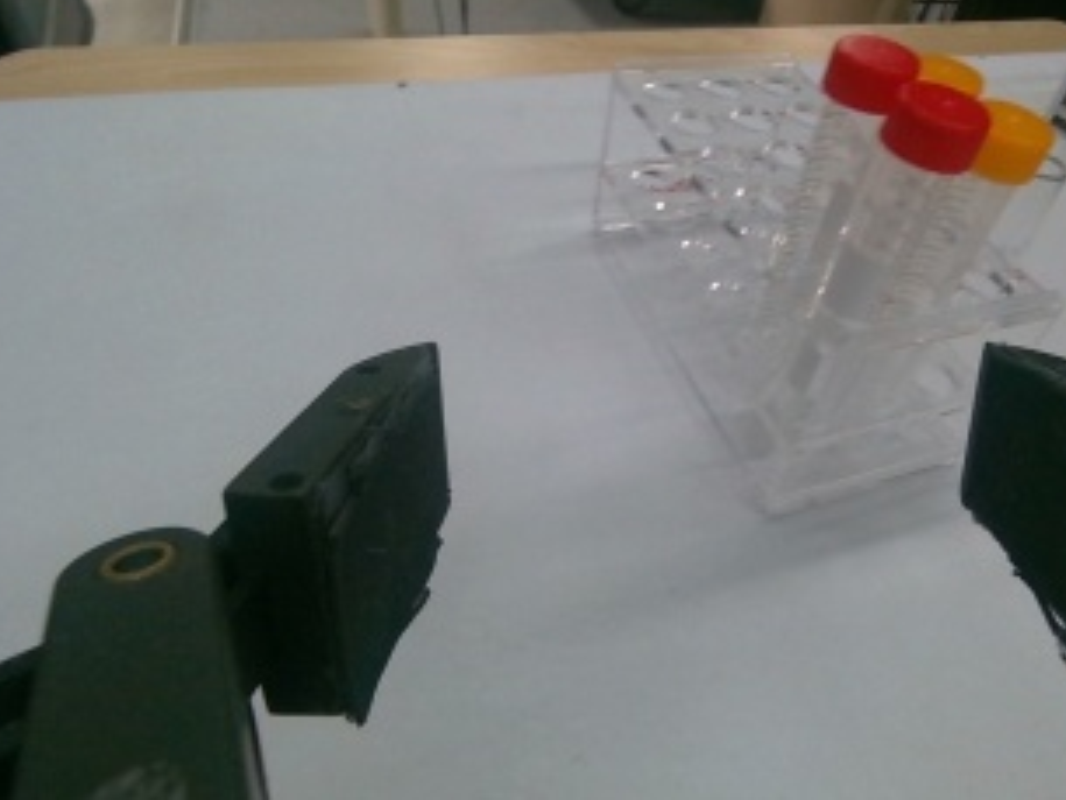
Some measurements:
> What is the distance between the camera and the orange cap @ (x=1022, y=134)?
169 mm
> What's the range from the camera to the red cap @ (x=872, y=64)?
171 mm
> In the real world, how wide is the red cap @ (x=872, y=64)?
17 mm
